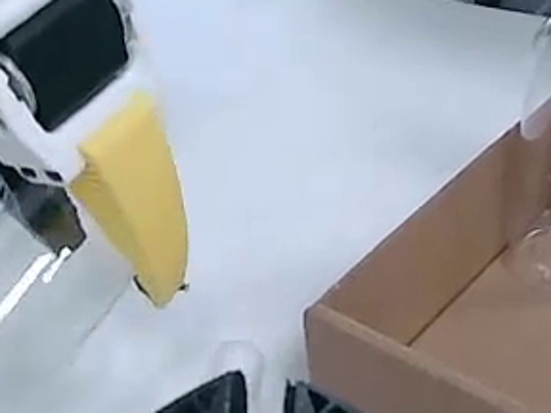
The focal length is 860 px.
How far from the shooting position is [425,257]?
282 mm

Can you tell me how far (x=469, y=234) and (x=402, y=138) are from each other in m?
0.108

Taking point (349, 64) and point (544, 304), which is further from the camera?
point (349, 64)

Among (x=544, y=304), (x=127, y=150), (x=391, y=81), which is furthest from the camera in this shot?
(x=391, y=81)

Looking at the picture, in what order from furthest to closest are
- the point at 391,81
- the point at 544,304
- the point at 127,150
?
the point at 391,81 → the point at 544,304 → the point at 127,150

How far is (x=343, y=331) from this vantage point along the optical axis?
0.229 meters

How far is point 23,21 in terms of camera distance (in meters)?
0.199

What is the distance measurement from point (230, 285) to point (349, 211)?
2.57 inches

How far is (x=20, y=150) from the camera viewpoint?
8.11 inches

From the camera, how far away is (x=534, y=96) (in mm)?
284

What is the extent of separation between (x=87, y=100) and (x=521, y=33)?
1.075ft

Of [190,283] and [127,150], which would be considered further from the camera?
[190,283]

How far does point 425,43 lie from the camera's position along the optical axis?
47.6 cm

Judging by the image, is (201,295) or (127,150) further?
(201,295)

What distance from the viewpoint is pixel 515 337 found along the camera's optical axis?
11.47 inches

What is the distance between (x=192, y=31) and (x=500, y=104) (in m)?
0.184

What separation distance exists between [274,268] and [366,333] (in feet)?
0.347

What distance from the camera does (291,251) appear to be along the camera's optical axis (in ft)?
1.102

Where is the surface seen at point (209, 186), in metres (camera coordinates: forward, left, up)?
(0.378, 0.029, 0.009)

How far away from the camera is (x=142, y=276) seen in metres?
0.241

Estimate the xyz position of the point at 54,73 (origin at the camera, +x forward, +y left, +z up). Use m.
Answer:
(0.203, 0.051, 0.030)

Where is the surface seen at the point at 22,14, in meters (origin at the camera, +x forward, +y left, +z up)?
(0.197, 0.056, 0.042)

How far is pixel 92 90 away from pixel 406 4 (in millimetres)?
340
